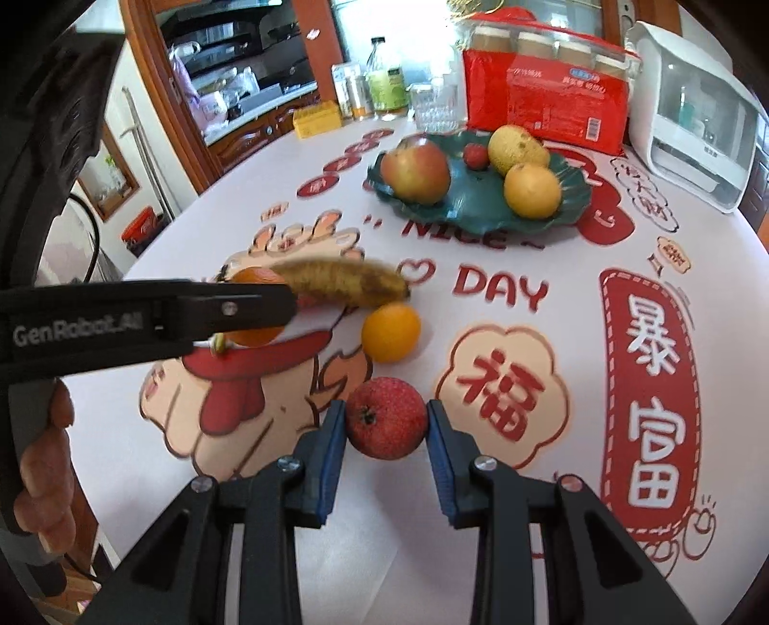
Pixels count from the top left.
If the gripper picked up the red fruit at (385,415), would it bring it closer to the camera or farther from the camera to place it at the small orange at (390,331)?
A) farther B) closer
A) farther
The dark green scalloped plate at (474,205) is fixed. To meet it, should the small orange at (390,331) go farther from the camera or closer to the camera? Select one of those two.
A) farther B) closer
A) farther
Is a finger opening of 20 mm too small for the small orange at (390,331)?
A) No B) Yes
B) Yes
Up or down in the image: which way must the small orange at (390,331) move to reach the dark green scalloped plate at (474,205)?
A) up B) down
A) up
